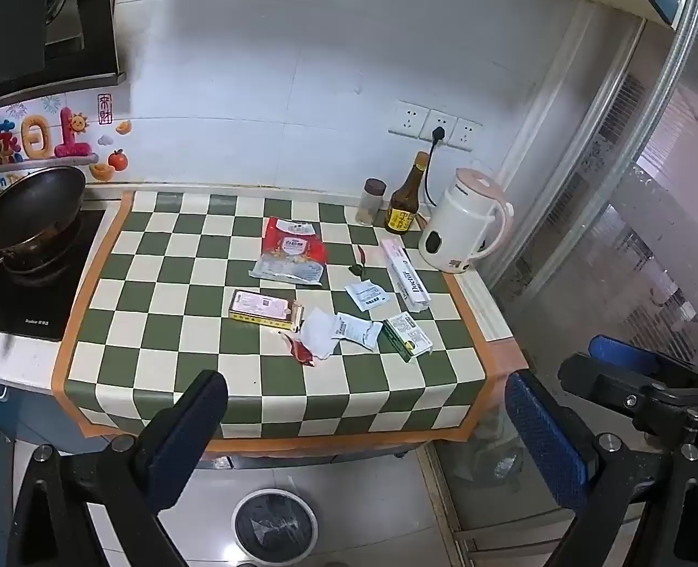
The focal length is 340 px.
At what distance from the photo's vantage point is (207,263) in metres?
0.672

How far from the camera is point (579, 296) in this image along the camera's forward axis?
0.675 m

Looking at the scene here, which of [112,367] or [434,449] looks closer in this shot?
[112,367]

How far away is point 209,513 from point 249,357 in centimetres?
84.4

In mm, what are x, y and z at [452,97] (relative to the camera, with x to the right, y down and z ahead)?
(260, -476, 727)

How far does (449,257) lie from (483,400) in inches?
14.05

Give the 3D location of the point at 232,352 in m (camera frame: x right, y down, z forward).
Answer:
(-0.203, 0.120, 0.551)

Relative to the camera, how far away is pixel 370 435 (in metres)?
0.676

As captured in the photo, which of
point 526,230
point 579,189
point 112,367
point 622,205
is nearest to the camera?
point 112,367

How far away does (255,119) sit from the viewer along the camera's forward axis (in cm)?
69.5

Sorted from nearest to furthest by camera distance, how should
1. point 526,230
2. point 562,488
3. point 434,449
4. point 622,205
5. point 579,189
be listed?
point 562,488 → point 622,205 → point 579,189 → point 526,230 → point 434,449

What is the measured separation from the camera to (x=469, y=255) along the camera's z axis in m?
0.794

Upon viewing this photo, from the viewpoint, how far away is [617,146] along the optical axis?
51.7cm

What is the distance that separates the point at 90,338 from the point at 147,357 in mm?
132

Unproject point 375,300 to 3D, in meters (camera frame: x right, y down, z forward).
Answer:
(0.058, 0.037, 0.720)

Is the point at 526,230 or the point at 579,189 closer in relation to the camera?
the point at 579,189

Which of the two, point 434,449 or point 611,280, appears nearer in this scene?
point 611,280

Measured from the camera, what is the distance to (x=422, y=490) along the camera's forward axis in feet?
3.820

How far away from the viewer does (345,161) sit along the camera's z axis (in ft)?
2.744

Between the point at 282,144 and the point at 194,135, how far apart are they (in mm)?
225

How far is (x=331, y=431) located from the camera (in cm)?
63.0

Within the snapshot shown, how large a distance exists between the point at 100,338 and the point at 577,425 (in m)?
0.663

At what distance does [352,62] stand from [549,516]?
4.091 ft
